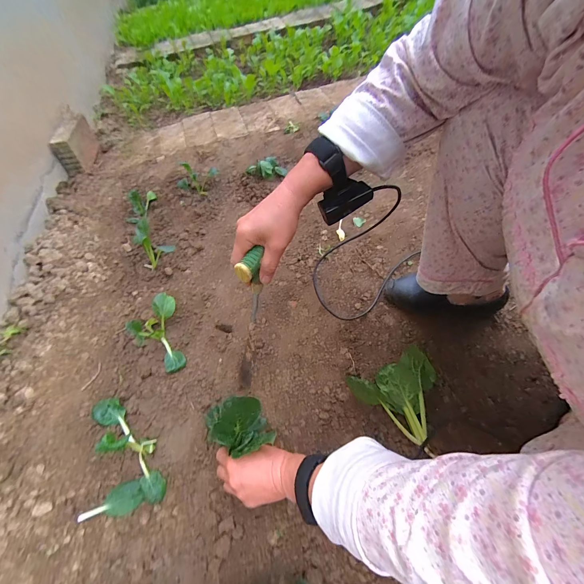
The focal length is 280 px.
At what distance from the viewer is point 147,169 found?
0.883 metres

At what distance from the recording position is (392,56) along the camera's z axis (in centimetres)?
29.1

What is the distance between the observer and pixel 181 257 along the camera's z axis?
0.751 m

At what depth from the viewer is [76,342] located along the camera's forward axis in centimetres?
56.5

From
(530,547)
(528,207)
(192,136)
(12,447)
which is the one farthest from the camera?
(192,136)

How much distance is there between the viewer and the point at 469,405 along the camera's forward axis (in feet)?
1.641

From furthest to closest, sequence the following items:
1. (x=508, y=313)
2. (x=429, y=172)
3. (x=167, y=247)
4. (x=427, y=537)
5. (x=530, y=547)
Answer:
(x=429, y=172), (x=167, y=247), (x=508, y=313), (x=427, y=537), (x=530, y=547)

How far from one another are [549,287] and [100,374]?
2.240 ft

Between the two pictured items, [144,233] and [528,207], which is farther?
[144,233]

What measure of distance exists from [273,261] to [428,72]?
248 mm

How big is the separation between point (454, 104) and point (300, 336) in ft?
1.482

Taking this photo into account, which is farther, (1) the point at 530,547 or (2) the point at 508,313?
(2) the point at 508,313

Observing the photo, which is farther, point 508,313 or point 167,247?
point 167,247

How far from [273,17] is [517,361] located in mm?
1923

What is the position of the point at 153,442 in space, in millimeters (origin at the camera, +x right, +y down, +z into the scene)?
(-241, 263, 492)

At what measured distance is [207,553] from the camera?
40.6 centimetres

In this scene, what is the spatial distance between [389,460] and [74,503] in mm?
466

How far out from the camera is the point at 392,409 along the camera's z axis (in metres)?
0.498

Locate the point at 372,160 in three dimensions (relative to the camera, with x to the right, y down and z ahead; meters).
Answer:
(0.095, -0.154, 0.331)

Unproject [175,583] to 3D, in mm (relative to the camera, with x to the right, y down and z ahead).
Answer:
(-164, 413, 399)

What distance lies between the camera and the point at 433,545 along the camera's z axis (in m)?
0.190

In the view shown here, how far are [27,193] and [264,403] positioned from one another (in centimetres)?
77.4

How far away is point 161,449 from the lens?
49.7cm
